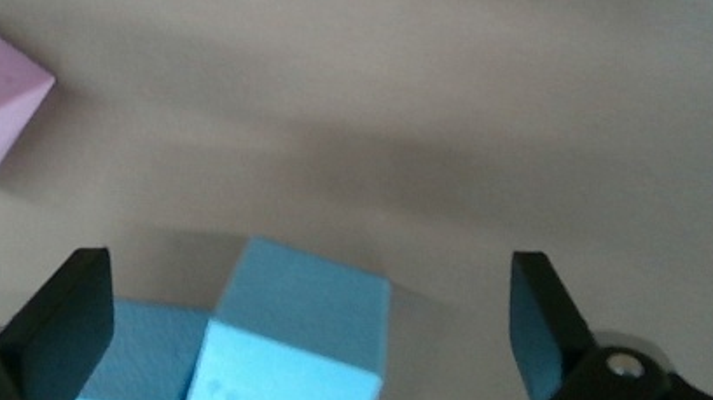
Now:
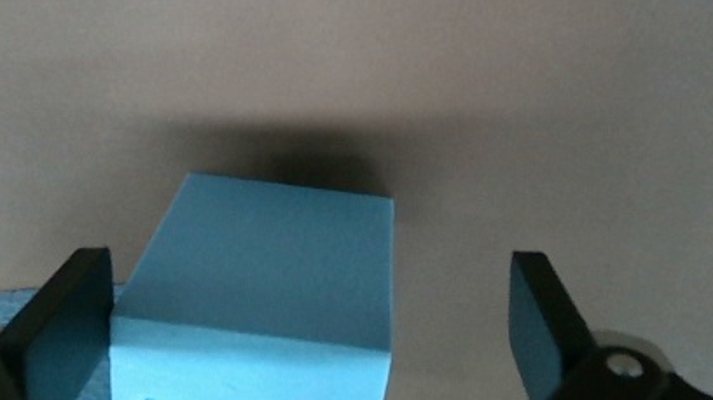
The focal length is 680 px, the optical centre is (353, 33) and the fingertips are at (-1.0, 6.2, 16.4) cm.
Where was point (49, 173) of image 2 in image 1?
[155, 217]
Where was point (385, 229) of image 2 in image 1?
[382, 297]
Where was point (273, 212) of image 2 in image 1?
[311, 270]
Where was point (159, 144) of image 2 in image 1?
[238, 207]
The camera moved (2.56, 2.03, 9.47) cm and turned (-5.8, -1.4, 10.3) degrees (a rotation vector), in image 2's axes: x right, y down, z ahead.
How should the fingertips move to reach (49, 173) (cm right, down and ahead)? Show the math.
In image 1: (155, 217)
Lens distortion: small
With the camera's turn undone = (155, 217) rotated by (5.8, 1.4, -10.3) degrees = (206, 174)
Shift in x = 206 - 49 = 157 px
Pixels from centre = 206 - 353 = -147 px
Depth = (focal length · move right - pixels from centre · move ahead) / shift = (680 · 2.56 - (-147) · 9.47) / 157 = (1740.8 - (-1392.09)) / 157 = 3132.89 / 157 = 20.0 cm
Right of the camera = (x - centre x) · depth / focal length = (49 - 353) · 20.0 / 680 = -8.9 cm
Down from the camera = (y - centre y) · depth / focal length = (173 - 33) · 20.0 / 680 = 4.1 cm
Offset = (right, down, depth) - fingertips = (-8.9, 4.1, 20.0) - (-1.0, 6.2, 16.4) = (-7.9, -2.1, 3.6) cm
Between the fingers? no
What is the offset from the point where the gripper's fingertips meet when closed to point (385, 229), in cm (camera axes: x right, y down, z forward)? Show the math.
In image 1: (382, 297)
Lens distortion: small
With the camera's turn undone = (382, 297) rotated by (5.8, 1.4, -10.3) degrees = (437, 211)
Shift in x = 437 - 385 = 52 px
Pixels from centre = 437 - 353 = 84 px
Depth = (focal length · move right - pixels from centre · move ahead) / shift = (680 · 2.56 - 84 · 9.47) / 52 = (1740.8 - 795.48) / 52 = 945.32 / 52 = 18.2 cm
Right of the camera = (x - centre x) · depth / focal length = (385 - 353) · 18.2 / 680 = 0.9 cm
Down from the camera = (y - centre y) · depth / focal length = (229 - 33) · 18.2 / 680 = 5.2 cm
Offset = (right, down, depth) - fingertips = (0.9, 5.2, 18.2) - (-1.0, 6.2, 16.4) = (1.9, -1.0, 1.8) cm
Between the fingers? no
